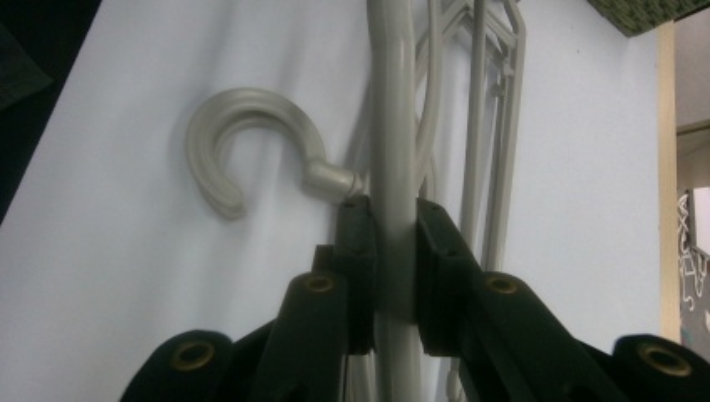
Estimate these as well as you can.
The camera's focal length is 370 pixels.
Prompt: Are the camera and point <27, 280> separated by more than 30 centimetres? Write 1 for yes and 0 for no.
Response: 0

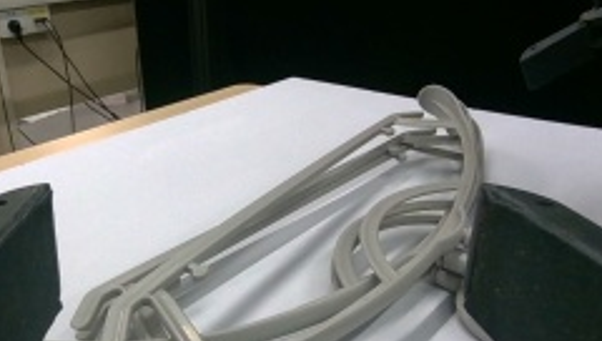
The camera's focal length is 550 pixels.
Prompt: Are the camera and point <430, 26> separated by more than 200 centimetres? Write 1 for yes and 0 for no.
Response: 0

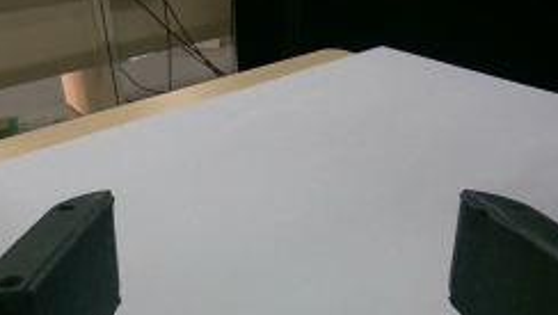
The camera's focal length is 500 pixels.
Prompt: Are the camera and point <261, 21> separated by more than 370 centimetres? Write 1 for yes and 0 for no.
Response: 0

